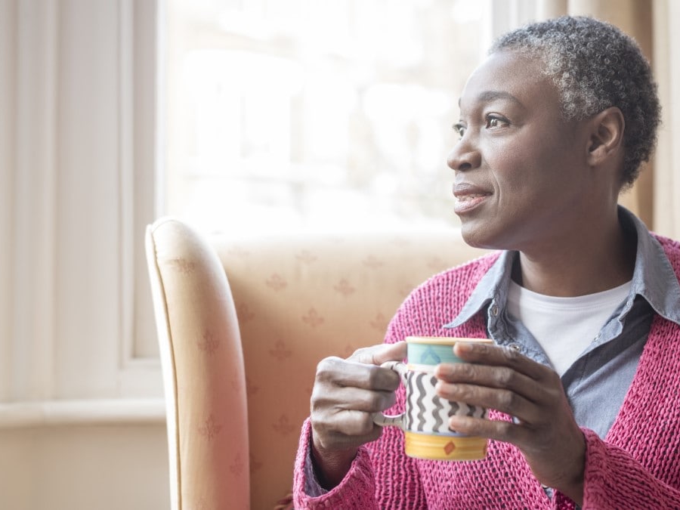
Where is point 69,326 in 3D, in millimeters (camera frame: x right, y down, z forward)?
(-642, 169, 1886)

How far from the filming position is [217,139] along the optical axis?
6.87 feet

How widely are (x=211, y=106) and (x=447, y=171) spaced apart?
0.69 metres

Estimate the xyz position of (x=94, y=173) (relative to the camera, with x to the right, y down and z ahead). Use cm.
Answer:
(-59, -19, 190)

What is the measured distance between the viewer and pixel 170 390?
50.7 inches

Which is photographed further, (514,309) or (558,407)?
(514,309)

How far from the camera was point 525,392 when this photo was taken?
0.80 m

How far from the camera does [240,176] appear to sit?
6.91 ft

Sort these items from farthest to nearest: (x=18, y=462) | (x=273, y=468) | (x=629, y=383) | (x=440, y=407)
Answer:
(x=18, y=462)
(x=273, y=468)
(x=629, y=383)
(x=440, y=407)

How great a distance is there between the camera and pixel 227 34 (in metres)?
2.07

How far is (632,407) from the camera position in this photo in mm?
1081

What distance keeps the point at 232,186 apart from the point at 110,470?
2.53 ft

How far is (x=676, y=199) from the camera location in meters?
1.79

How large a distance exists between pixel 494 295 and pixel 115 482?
1.11m

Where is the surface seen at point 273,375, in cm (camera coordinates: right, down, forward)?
(-13, 24, 154)

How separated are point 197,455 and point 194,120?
1083 mm

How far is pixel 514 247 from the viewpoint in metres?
1.19

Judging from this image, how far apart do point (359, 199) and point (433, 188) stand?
0.23 meters

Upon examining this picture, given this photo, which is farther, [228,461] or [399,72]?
[399,72]

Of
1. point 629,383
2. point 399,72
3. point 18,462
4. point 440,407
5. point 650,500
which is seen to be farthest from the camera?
point 399,72

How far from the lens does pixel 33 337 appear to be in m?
1.84

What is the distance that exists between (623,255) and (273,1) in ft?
4.12

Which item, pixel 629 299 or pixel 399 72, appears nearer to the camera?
pixel 629 299
